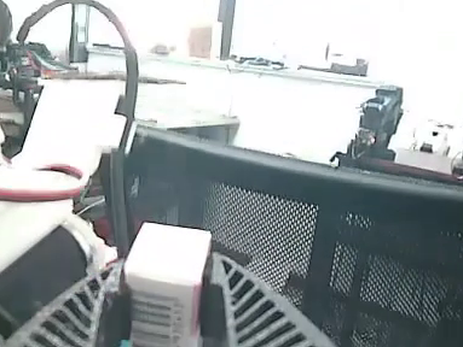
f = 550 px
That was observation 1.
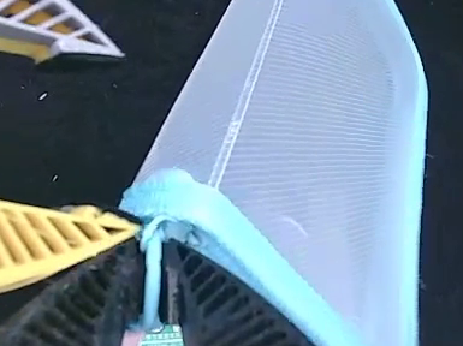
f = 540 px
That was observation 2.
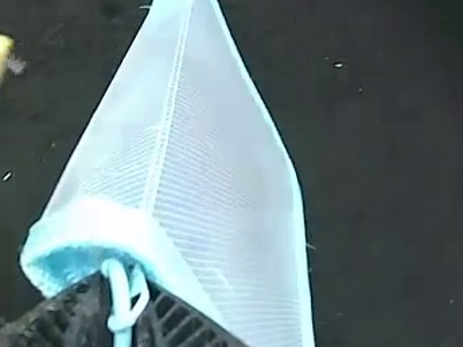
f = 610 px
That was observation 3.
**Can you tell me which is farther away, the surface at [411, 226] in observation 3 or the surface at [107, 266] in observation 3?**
surface at [411, 226] in observation 3

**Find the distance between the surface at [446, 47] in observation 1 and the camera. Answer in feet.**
7.1

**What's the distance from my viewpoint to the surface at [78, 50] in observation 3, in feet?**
1.0

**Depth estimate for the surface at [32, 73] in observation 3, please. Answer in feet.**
1.0

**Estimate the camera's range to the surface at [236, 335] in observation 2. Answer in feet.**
0.3

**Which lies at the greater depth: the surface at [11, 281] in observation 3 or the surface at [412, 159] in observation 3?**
surface at [412, 159] in observation 3

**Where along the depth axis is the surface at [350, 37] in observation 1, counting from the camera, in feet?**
7.7

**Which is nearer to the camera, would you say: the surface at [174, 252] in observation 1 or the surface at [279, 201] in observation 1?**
surface at [174, 252] in observation 1

